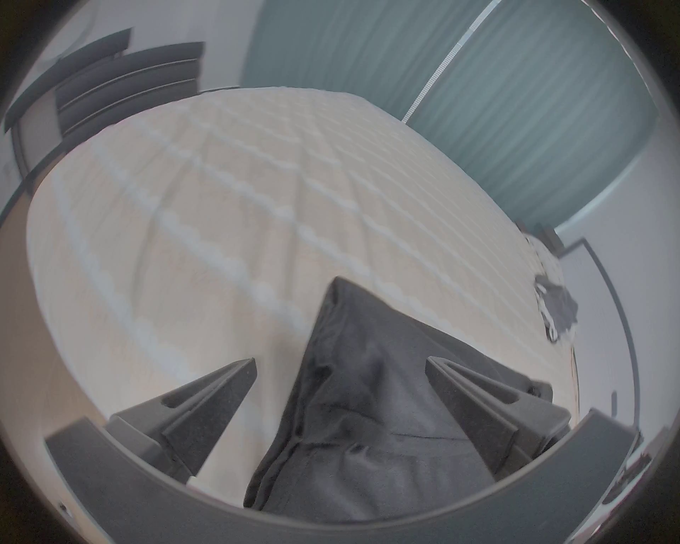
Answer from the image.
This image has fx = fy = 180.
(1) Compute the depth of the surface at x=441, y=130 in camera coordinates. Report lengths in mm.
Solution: 1056 mm.
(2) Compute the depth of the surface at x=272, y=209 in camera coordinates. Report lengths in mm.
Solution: 173 mm.
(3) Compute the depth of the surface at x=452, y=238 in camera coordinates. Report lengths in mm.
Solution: 318 mm.
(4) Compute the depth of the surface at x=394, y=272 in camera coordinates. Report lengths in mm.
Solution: 203 mm.
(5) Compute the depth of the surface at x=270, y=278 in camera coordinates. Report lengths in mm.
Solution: 140 mm.
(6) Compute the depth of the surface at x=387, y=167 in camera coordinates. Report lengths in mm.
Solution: 350 mm.
